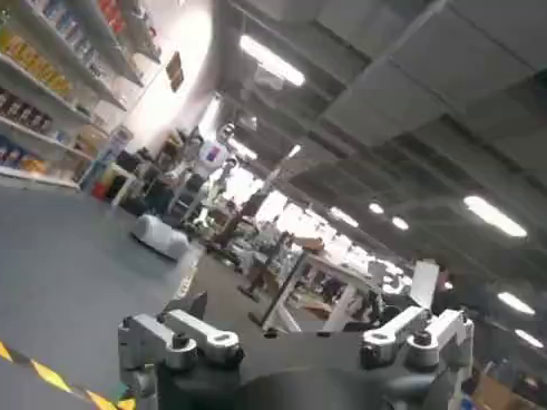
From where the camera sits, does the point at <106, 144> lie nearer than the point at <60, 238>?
Nope.
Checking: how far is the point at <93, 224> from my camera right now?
~3.56 m.
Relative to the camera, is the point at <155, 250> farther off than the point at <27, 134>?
Yep.
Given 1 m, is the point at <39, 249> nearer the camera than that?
Nope.
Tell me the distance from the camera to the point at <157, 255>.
~3.98 m.
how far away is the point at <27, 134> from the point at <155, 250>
~1.74 m.
